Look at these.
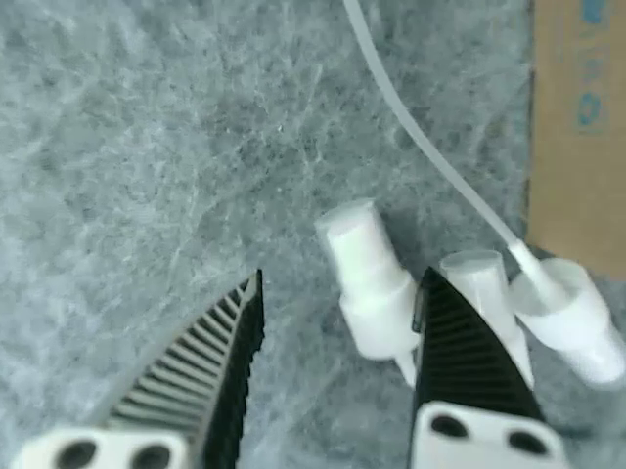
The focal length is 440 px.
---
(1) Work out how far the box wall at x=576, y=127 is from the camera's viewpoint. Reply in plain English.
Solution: Along the camera's viewing axis, the box wall at x=576, y=127 is 0.110 m out.
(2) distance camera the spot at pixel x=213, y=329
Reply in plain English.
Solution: The z-distance from the camera to the spot at pixel x=213, y=329 is 0.107 m.
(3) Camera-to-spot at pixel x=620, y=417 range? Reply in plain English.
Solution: The spot at pixel x=620, y=417 sits 0.150 m from the camera.
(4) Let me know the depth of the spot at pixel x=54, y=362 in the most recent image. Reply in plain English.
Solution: The distance between the lens and the spot at pixel x=54, y=362 in the most recent image is 0.139 m.
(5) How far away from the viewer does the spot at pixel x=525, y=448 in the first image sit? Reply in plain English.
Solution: From where the picture was taken, the spot at pixel x=525, y=448 in the first image is about 0.071 m away.
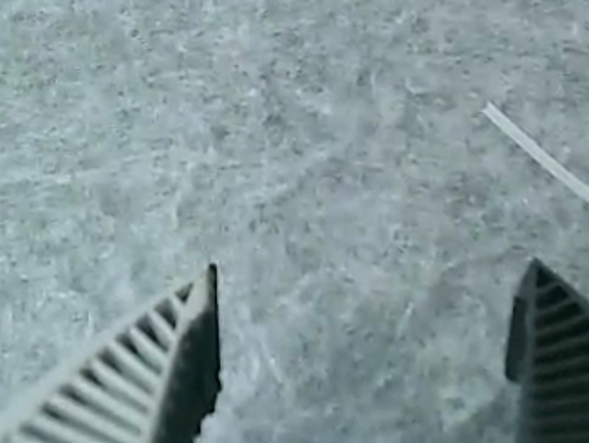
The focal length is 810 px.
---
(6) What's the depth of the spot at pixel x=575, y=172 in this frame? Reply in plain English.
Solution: The scene depth at the spot at pixel x=575, y=172 is 0.226 m.
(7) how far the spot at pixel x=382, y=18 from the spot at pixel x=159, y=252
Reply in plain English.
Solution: In the real scene, the spot at pixel x=382, y=18 and the spot at pixel x=159, y=252 are separated by 0.106 m, point to point.
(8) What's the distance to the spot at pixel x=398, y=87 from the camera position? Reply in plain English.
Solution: The camera is separated from the spot at pixel x=398, y=87 by 0.246 m.
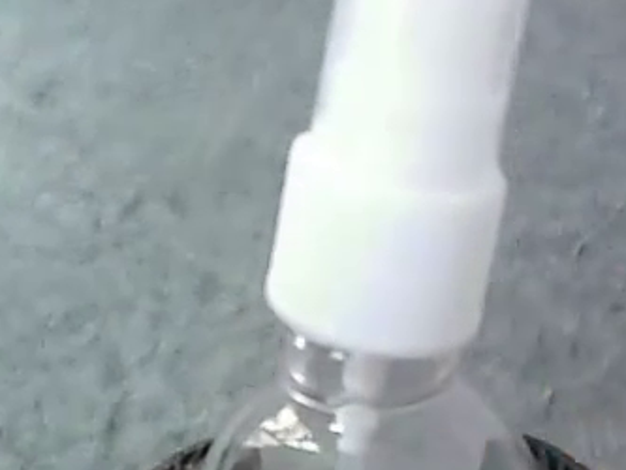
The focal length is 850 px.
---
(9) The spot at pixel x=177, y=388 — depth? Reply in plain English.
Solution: The camera sees the spot at pixel x=177, y=388 at a depth of 0.327 m.
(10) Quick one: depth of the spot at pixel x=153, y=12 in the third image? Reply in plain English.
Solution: Seen from the camera, the spot at pixel x=153, y=12 in the third image lies at a depth of 0.497 m.
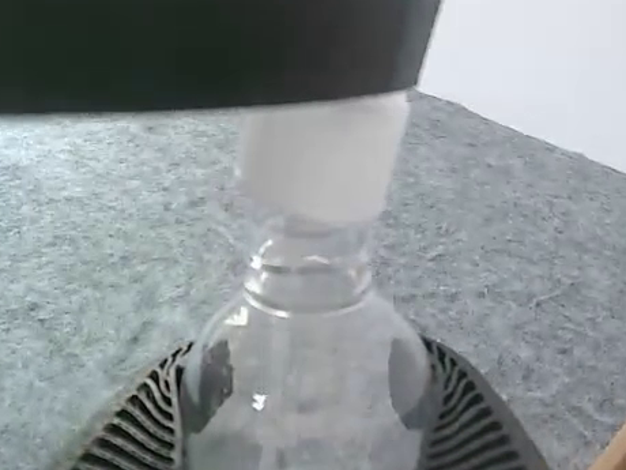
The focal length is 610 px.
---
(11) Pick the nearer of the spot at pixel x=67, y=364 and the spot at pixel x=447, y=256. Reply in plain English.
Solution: Depth-wise, of the spot at pixel x=67, y=364 and the spot at pixel x=447, y=256, the nearer is the spot at pixel x=67, y=364.
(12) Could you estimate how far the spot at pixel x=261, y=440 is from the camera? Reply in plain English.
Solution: The depth of the spot at pixel x=261, y=440 is 0.099 m.
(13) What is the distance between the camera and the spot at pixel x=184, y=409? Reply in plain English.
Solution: Measured from the camera, the spot at pixel x=184, y=409 is 0.100 m away.
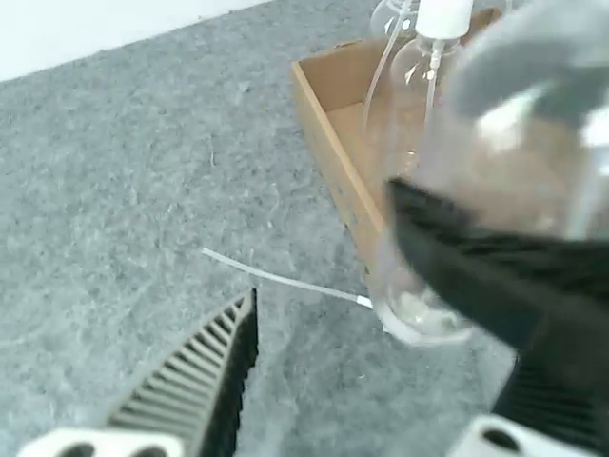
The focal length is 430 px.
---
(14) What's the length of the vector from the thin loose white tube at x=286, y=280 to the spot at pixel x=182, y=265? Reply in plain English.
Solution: The vector from the thin loose white tube at x=286, y=280 to the spot at pixel x=182, y=265 has a length of 0.068 m.
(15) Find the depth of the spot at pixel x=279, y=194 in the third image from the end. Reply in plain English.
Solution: From where the picture was taken, the spot at pixel x=279, y=194 in the third image from the end is about 0.386 m away.
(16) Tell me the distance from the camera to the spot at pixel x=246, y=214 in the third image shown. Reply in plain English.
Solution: Looking through the camera, the spot at pixel x=246, y=214 in the third image shown is about 0.381 m away.
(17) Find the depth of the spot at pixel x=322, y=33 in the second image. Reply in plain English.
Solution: The camera sees the spot at pixel x=322, y=33 in the second image at a depth of 0.260 m.
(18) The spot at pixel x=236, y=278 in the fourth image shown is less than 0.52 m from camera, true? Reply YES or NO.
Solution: YES
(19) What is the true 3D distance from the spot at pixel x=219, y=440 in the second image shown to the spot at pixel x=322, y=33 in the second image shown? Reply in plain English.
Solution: Measured in 3D, the distance from the spot at pixel x=219, y=440 in the second image shown to the spot at pixel x=322, y=33 in the second image shown is 0.131 m.
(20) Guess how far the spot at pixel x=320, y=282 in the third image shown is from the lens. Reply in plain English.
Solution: The scene depth at the spot at pixel x=320, y=282 in the third image shown is 0.081 m.
